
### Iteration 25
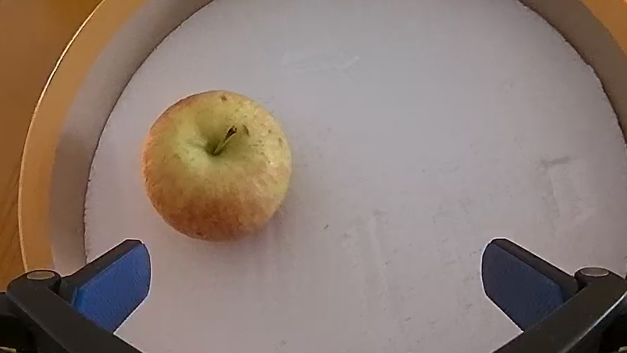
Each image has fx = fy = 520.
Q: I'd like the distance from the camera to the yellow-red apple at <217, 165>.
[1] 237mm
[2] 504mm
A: [1] 237mm

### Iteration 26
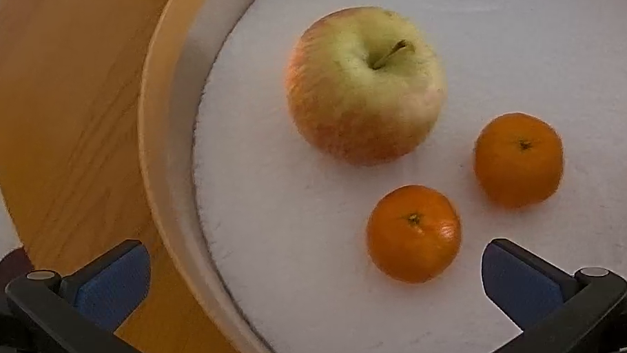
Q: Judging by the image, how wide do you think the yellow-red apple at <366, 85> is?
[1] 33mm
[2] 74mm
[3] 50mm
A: [2] 74mm
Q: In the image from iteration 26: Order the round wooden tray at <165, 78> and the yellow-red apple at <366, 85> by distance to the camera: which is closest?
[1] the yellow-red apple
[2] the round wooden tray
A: [1] the yellow-red apple
